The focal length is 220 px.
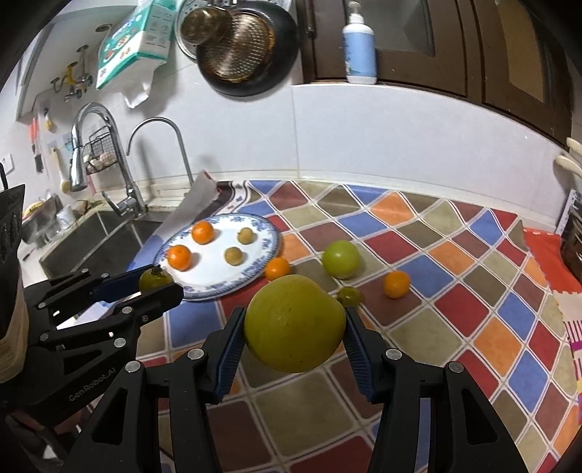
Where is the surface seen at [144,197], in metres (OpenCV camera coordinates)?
(-0.525, -0.185, 0.644)

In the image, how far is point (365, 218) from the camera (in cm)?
40.6

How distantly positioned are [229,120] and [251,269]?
355 millimetres

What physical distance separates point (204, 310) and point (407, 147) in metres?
0.44

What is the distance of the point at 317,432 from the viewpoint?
147mm

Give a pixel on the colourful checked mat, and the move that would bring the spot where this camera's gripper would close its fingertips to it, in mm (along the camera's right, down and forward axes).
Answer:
(455, 291), offset (221, 21, 119)

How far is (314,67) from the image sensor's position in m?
0.36

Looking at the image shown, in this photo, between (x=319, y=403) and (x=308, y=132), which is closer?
(x=319, y=403)

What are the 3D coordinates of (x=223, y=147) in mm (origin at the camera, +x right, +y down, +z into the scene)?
(-168, -246, 480)

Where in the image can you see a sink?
(91,237)

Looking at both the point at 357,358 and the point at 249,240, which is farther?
the point at 249,240

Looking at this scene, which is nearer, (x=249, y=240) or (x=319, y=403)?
(x=319, y=403)

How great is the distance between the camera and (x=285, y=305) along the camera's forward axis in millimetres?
97

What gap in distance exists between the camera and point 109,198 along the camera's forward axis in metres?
0.48

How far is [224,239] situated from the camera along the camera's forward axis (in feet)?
1.26

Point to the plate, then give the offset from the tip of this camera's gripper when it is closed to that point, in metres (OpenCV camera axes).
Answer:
[267, 237], offset (-0.044, -0.058, 0.234)

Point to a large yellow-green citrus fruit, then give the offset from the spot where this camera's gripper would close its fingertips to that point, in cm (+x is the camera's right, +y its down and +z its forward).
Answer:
(294, 328), offset (-0.1, -0.3, -3.7)

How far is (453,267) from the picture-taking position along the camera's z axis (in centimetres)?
28.3

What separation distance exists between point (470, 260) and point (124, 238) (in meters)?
0.79

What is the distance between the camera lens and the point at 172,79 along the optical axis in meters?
0.38

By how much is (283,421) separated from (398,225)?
36.2 centimetres
